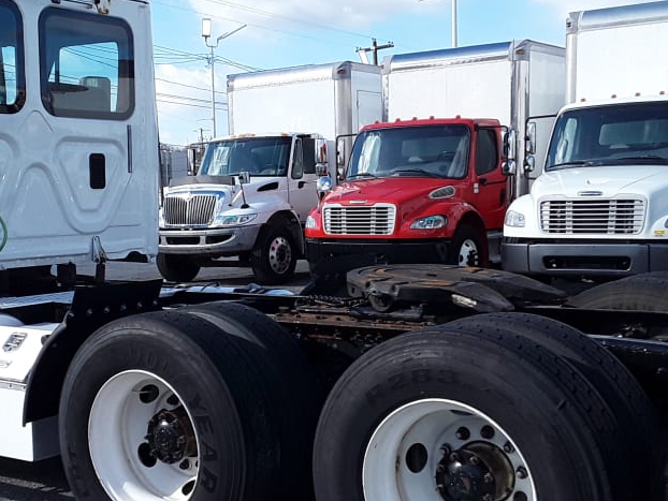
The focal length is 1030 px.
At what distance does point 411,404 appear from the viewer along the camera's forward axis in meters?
3.49

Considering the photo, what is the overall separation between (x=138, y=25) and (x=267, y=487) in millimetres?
3781

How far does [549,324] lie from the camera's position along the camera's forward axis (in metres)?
3.60

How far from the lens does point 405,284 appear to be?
4.57m

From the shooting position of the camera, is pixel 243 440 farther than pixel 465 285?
No

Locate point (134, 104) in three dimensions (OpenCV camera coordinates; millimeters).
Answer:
(-1305, -957, 6692)

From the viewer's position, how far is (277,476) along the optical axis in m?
3.98

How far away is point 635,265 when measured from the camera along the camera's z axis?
11062 mm

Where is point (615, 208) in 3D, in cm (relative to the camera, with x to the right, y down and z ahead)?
(293, -43, 1111)

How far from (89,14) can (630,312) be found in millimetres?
3712

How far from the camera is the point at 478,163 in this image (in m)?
14.3

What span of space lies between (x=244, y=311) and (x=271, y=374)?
16.9 inches

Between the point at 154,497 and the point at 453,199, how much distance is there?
9.89 metres

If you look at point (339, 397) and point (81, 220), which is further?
point (81, 220)

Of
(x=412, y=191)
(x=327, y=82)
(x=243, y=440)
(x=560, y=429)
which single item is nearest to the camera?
(x=560, y=429)

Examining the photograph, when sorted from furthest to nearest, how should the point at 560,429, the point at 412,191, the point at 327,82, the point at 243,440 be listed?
1. the point at 327,82
2. the point at 412,191
3. the point at 243,440
4. the point at 560,429

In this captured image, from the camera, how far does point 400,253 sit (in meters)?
13.3

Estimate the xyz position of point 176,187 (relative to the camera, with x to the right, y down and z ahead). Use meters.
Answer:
(-2.52, -1.01, 16.36)

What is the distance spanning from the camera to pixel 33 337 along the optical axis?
4.74 meters

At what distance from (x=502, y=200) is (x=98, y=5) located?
9.24m

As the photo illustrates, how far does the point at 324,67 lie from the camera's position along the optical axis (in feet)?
60.4

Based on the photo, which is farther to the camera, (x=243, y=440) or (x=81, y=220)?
(x=81, y=220)

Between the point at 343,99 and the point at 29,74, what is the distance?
12539 mm
